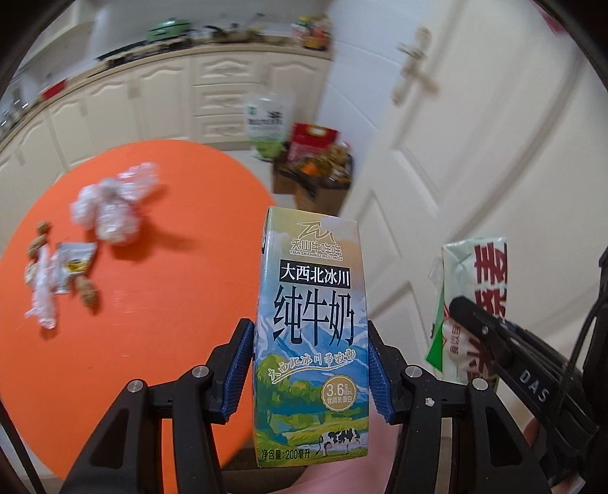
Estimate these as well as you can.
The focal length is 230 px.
Depth reading at the surface at (235,420)?
A: 2 in B: 7 in C: 3 in
Answer: B
Which is the closer of the two, the surface at (249,338) or the surface at (224,440)?
A: the surface at (249,338) B: the surface at (224,440)
Answer: A
Estimate, in the real 3D scene, the distance from the surface at (183,87) to the surface at (346,428).
A: 66 in B: 144 in
Answer: A
